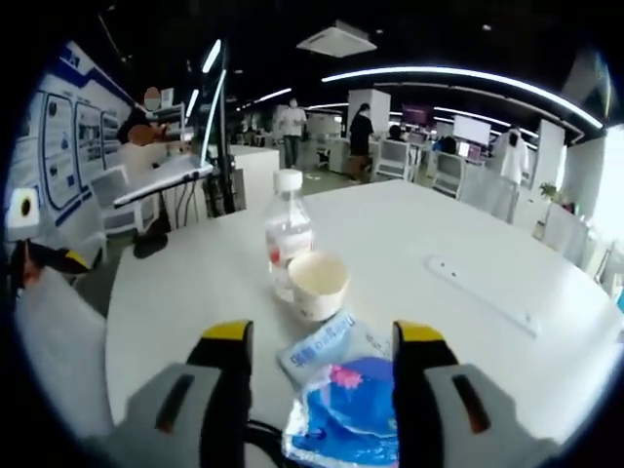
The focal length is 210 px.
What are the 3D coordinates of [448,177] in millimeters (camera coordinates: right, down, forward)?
(1577, -688, 2057)

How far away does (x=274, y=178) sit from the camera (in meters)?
0.216

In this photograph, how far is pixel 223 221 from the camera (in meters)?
0.496

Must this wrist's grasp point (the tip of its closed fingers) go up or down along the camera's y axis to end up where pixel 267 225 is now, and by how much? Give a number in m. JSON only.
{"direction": "up", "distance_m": 0.066}

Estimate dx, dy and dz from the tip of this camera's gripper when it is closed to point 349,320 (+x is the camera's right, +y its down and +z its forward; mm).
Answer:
(25, 47, 100)

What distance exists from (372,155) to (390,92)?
10.072 ft

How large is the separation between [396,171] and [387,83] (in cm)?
376.7

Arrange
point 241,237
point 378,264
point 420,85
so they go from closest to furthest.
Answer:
1. point 378,264
2. point 241,237
3. point 420,85

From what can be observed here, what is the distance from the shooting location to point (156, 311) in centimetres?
22.6

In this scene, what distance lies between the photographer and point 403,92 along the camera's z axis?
162.51 inches

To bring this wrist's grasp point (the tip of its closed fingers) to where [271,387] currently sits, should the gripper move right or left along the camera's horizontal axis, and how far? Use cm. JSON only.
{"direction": "left", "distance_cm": 6.1}

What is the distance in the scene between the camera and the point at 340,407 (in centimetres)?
12.3

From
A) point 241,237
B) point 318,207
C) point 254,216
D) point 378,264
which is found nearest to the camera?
point 378,264

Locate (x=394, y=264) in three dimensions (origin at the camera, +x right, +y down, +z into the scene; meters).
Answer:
(0.141, 0.057, 0.363)

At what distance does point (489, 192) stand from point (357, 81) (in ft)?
17.167

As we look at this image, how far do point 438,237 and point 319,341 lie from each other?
413 millimetres

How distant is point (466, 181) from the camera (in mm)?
1075

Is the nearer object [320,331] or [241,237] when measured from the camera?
[320,331]

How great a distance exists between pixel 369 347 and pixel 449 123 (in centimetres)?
558.7

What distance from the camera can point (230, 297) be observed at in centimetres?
27.7

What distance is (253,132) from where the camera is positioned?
15.428ft

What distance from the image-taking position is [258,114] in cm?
466.6

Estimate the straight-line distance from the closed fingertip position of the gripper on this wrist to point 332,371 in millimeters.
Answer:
84

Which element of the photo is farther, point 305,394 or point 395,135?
point 395,135

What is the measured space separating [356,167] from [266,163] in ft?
6.464

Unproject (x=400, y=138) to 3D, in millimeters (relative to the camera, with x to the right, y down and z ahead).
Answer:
(1154, -1362, 2526)

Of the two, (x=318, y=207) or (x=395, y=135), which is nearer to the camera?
(x=318, y=207)
